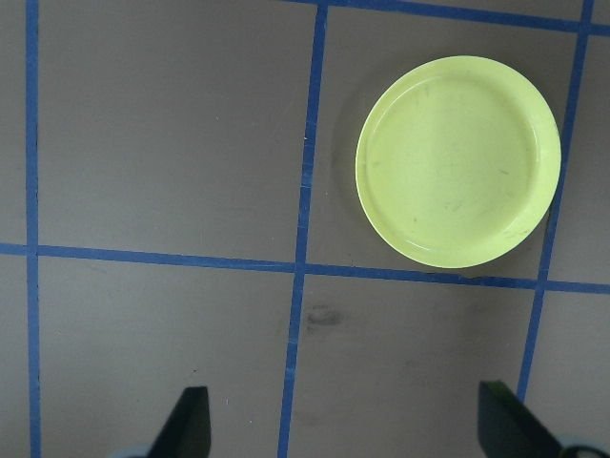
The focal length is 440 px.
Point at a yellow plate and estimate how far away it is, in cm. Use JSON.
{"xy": [458, 156], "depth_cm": 39.9}
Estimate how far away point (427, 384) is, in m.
0.440
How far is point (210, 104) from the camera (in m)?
0.383
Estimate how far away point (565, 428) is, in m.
0.457
